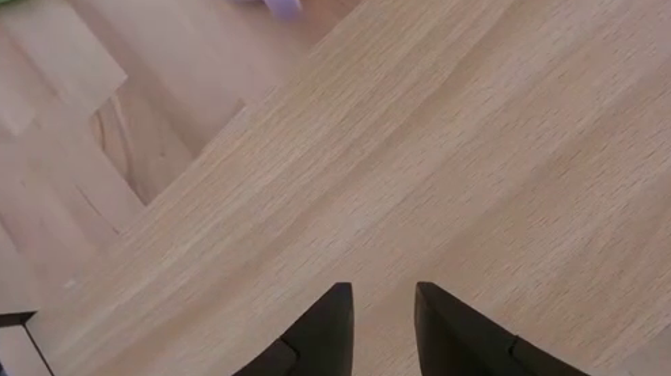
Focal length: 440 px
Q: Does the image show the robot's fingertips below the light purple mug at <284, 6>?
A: Yes
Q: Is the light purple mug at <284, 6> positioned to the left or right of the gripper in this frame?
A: Left
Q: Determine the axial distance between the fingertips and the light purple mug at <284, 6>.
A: ~20.2 cm
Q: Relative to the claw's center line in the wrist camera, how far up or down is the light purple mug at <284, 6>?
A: 8.7 cm up
